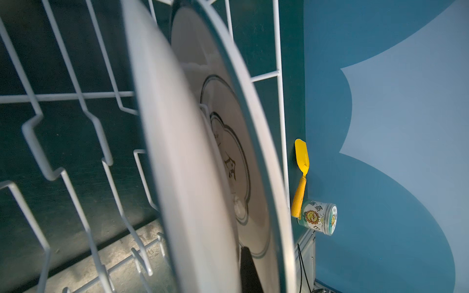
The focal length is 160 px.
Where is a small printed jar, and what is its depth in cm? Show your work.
Position in the image: (318, 217)
Edges: (314, 229), (322, 203)
Size in pixels = √((322 - 314)² + (229 - 203)²) = 27 px
True size ≈ 7.5 cm
Depth = focal length × true size / size in pixels = 160 × 7.5 / 27 = 44.4 cm
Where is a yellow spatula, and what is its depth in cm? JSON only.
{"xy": [300, 144], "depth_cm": 45.5}
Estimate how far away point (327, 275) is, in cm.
66.0
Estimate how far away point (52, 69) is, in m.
0.127
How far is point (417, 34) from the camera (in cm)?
33.6
